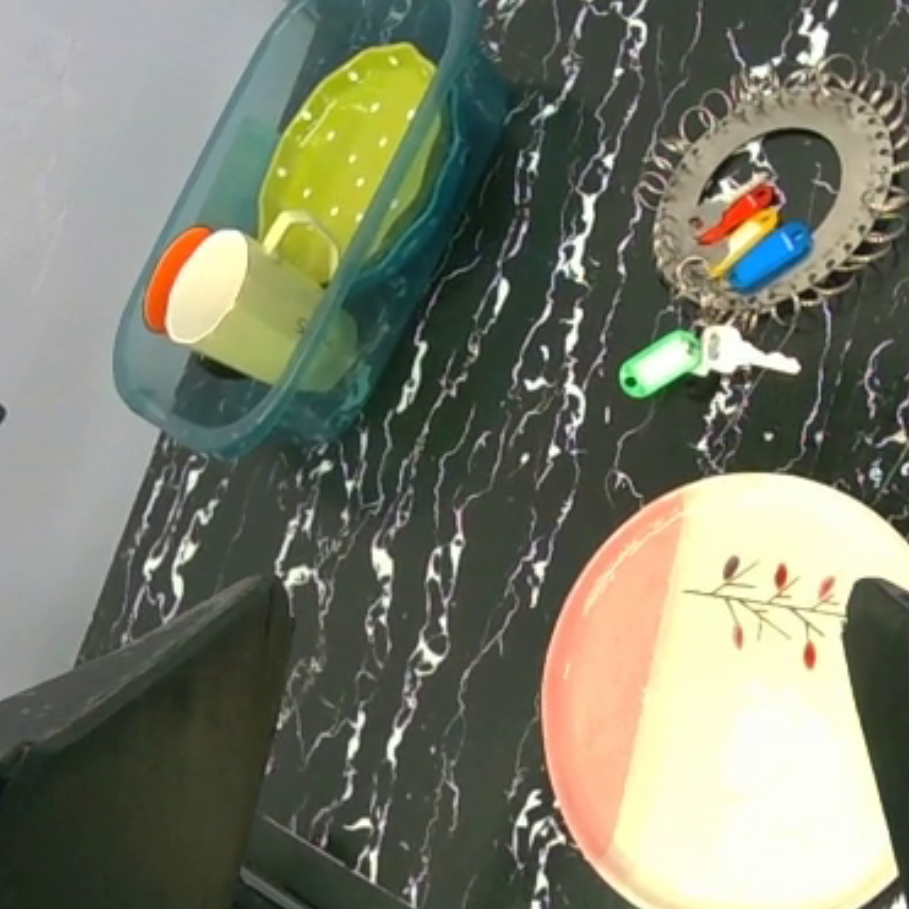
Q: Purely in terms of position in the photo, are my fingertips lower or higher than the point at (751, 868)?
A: higher
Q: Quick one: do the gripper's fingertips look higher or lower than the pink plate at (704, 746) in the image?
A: higher
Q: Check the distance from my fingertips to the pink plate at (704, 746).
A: 32.0 cm
